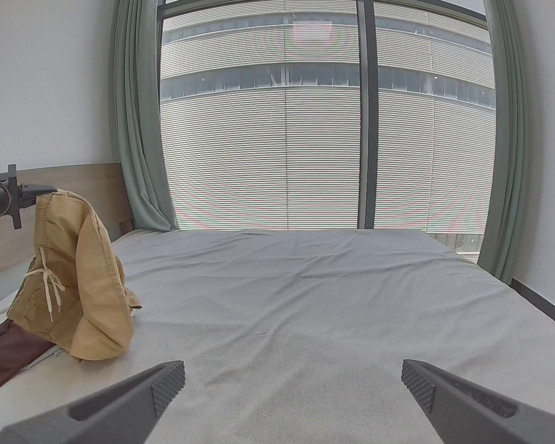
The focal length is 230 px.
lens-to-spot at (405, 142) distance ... 1.33 m.
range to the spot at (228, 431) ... 0.27 m.
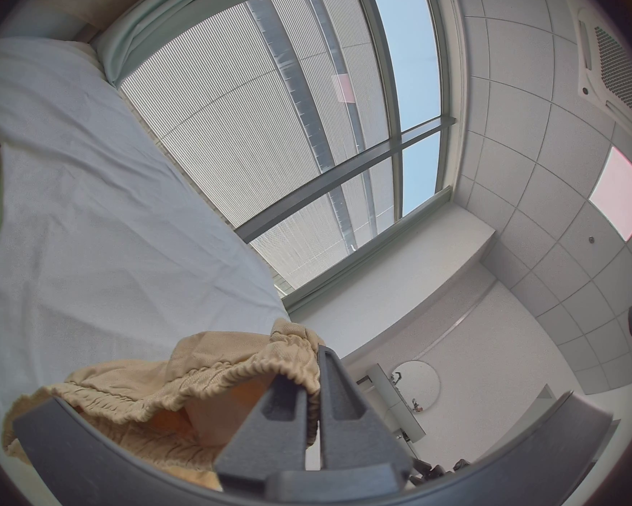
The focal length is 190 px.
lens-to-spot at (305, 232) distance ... 1.70 m.
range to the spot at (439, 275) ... 1.90 m.
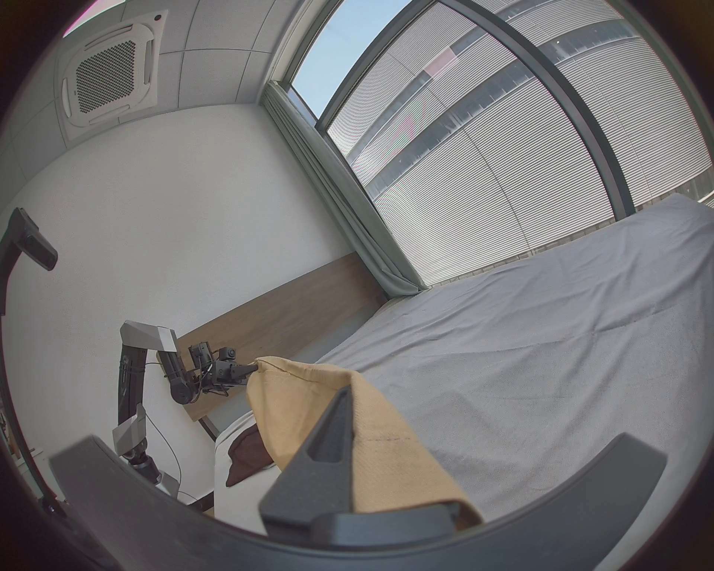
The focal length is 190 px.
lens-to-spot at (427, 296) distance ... 1.12 m.
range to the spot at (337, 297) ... 1.31 m.
